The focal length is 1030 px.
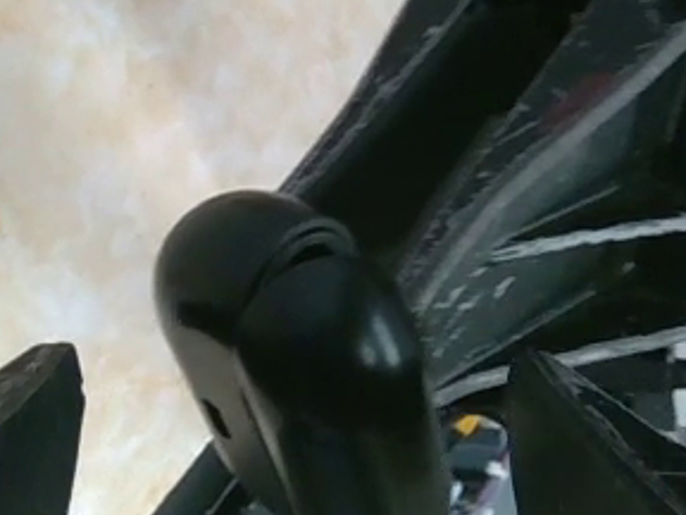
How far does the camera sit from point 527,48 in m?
0.175

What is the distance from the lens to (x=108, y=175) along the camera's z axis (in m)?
0.415

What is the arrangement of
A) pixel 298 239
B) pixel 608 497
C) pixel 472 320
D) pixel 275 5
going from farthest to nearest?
pixel 275 5 > pixel 472 320 > pixel 298 239 > pixel 608 497

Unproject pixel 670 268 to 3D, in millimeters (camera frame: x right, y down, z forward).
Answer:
(58, 2, 185)

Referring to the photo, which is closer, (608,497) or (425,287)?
(608,497)

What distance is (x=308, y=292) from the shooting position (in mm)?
130

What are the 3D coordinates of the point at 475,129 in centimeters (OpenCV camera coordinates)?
(2.2, -2.1, 17.3)

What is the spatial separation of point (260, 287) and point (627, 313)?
0.083 meters

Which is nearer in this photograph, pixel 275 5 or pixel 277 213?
pixel 277 213

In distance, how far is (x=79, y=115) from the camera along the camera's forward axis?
40.4 centimetres

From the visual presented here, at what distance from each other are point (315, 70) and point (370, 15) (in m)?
0.066

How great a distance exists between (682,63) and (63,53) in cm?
28.6

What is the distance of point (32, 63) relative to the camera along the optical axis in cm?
38.7

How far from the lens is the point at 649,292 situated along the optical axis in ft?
0.616

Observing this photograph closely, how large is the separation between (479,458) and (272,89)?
10.41 inches

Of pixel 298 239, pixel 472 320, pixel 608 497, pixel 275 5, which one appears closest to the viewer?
pixel 608 497

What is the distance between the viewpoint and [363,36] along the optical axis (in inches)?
22.44

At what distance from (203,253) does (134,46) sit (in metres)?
0.317

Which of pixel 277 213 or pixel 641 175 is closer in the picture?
pixel 277 213

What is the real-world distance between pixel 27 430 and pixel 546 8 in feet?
0.361

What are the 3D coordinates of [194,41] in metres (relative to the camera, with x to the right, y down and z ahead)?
(-0.068, -0.097, 0.461)

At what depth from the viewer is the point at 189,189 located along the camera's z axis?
452 mm

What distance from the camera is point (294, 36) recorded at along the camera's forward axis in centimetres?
52.1
